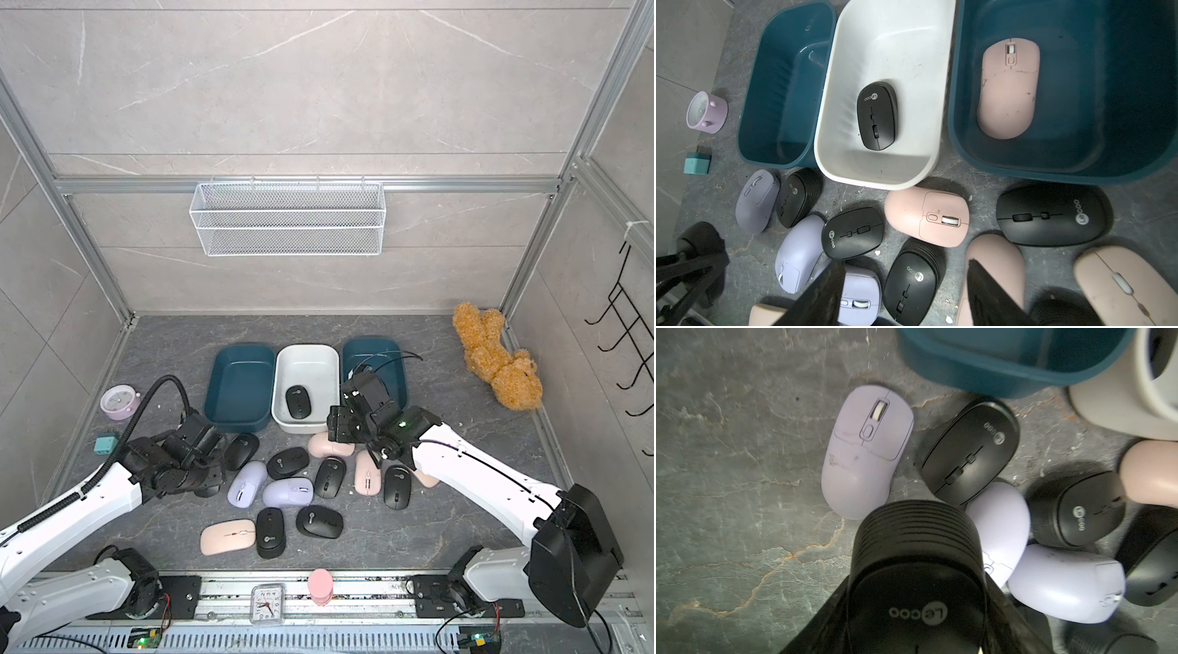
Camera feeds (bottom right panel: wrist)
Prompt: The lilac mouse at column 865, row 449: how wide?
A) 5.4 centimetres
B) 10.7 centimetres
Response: A

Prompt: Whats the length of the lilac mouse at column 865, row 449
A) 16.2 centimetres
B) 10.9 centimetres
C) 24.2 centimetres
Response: B

